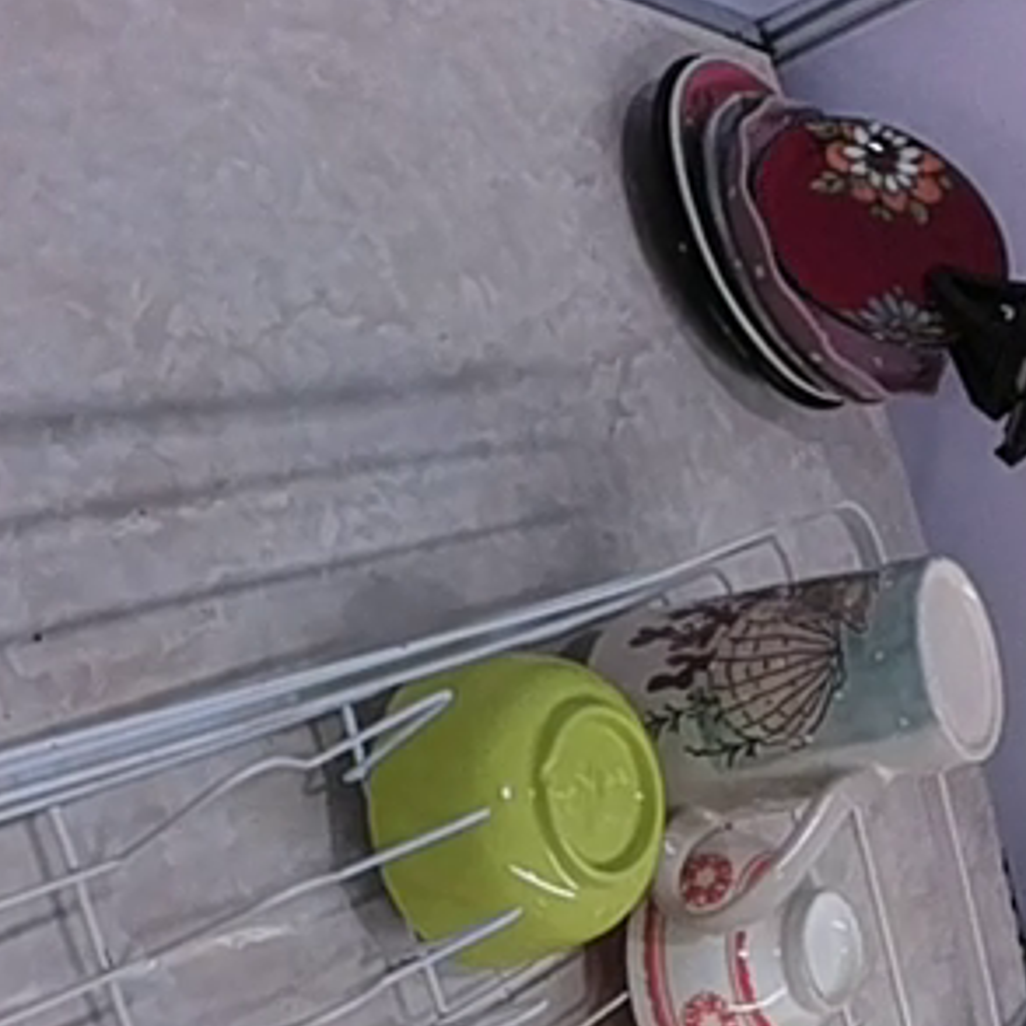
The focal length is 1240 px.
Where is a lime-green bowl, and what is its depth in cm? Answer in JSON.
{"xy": [537, 744], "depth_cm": 38.1}
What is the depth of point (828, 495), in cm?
72.2
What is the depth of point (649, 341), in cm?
61.6
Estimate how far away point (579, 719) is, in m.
0.395
